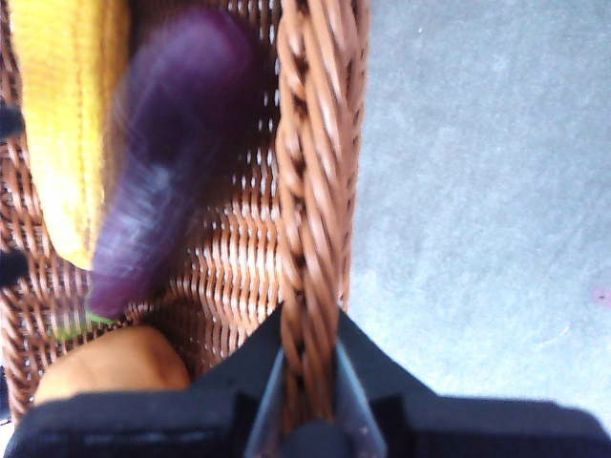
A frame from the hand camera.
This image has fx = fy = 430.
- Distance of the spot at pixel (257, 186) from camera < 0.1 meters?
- no
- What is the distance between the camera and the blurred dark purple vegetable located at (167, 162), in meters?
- 0.153 meters
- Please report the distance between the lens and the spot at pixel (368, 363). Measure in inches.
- 3.6 inches
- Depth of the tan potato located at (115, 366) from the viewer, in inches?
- 7.0 inches
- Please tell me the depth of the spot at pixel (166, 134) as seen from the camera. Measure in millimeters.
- 149 millimeters
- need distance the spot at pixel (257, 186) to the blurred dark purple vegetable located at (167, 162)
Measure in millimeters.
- 34 millimeters
